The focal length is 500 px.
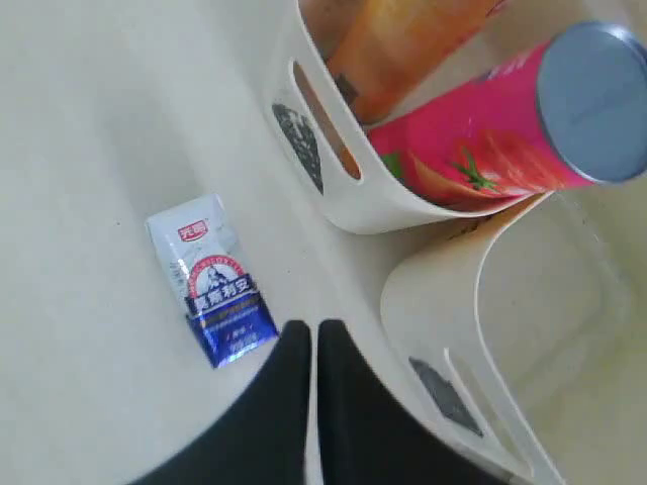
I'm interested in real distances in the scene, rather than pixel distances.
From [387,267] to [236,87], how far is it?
183 millimetres

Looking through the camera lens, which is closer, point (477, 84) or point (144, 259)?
point (477, 84)

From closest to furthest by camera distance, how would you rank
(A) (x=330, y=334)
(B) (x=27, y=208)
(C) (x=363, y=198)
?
(A) (x=330, y=334) < (C) (x=363, y=198) < (B) (x=27, y=208)

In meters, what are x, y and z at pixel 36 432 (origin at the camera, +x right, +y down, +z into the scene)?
(-0.176, 0.130, 0.309)

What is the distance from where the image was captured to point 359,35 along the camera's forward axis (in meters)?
0.311

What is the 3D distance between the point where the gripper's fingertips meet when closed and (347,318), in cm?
26.0

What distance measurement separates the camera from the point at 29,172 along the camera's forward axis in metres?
0.333

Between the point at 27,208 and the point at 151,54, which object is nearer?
the point at 27,208

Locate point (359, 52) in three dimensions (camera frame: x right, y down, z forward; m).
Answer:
(0.024, -0.108, 0.318)

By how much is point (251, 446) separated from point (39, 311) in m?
0.307

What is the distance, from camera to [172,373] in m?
0.337

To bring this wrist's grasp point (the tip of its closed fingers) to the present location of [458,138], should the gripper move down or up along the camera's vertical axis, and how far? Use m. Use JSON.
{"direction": "up", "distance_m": 0.072}

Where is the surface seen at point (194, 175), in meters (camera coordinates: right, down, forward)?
(-0.093, -0.034, 0.363)

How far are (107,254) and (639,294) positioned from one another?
43.9cm

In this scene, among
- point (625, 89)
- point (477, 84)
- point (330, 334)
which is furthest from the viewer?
point (477, 84)

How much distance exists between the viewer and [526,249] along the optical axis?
0.426 meters

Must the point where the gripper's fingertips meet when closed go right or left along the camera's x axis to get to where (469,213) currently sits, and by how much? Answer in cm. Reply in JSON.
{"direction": "right", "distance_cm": 7.3}

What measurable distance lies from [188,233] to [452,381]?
7.24 inches

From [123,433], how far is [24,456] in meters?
0.057

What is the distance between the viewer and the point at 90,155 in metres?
0.346

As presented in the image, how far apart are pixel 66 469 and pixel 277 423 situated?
1.007ft

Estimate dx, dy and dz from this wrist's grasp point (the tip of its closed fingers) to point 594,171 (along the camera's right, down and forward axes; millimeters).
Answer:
(106, -51, 74)

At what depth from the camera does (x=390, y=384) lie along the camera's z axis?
37.8cm

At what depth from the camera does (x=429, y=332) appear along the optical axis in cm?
29.8

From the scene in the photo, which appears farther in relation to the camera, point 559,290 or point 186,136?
point 559,290

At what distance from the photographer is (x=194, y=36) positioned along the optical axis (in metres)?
0.381

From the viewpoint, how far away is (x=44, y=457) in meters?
0.308
